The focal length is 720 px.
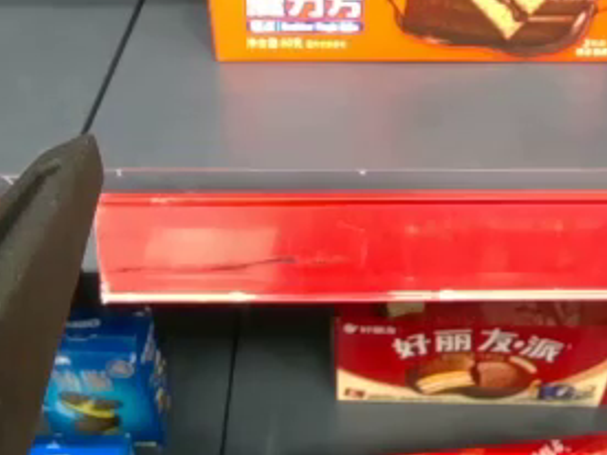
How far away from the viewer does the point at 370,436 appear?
2.038 feet

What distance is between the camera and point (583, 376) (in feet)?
2.030

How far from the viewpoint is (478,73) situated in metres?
0.301

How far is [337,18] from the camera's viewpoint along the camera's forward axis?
29.6 cm

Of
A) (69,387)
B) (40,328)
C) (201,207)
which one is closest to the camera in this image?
(40,328)

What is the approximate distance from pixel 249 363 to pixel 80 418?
0.501 feet

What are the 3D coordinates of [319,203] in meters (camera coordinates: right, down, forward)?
(0.006, -0.009, 0.253)

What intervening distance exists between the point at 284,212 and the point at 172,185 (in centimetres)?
4.2

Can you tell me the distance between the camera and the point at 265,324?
69.7cm

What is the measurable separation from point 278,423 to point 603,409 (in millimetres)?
284

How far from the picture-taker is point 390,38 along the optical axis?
302 mm

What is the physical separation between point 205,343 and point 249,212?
1.478 feet

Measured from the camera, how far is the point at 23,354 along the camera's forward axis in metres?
0.094

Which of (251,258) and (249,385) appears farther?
(249,385)

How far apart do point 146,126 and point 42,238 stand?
185mm

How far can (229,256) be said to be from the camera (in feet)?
0.856

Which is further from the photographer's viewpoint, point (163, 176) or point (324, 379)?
point (324, 379)

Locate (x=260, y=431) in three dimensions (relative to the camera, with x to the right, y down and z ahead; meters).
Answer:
(-0.035, 0.173, 0.627)

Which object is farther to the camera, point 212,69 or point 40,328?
point 212,69

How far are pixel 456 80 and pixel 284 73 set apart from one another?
0.072 metres

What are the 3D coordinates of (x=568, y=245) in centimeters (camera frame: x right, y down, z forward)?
(9.4, 0.6, 25.3)

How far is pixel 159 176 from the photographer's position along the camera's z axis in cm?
25.9

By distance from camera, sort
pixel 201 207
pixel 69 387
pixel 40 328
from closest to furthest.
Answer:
pixel 40 328 < pixel 201 207 < pixel 69 387
